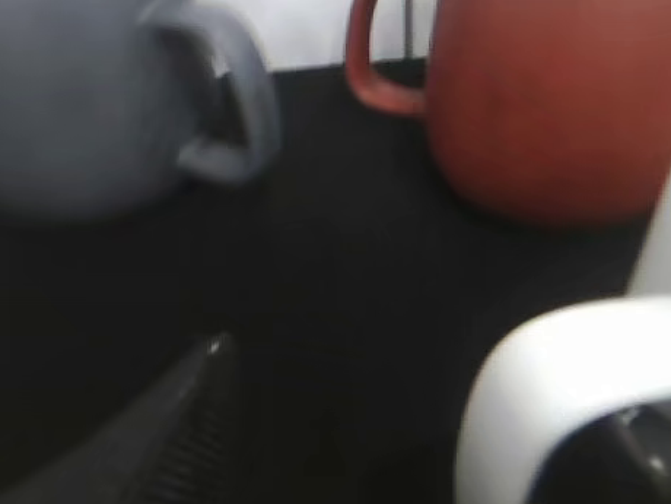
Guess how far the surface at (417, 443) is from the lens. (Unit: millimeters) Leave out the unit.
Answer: 161
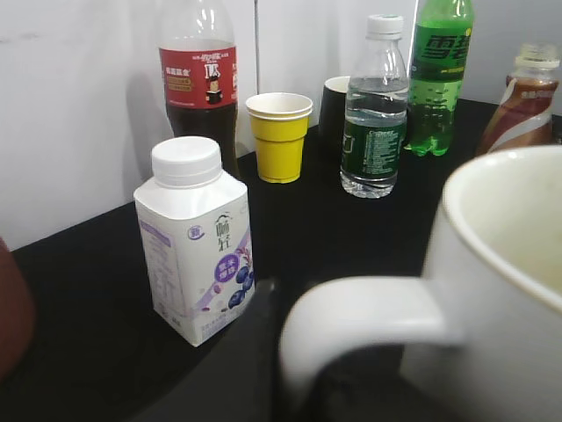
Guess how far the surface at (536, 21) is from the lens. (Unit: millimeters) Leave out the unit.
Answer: 666
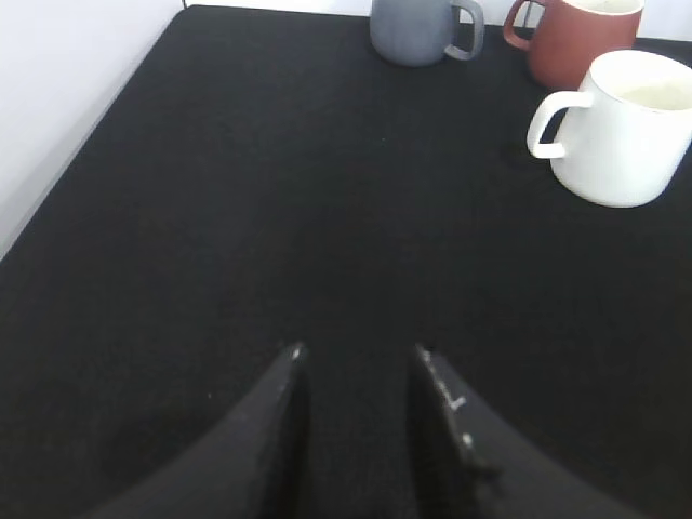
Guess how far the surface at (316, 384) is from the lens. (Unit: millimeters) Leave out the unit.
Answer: 300
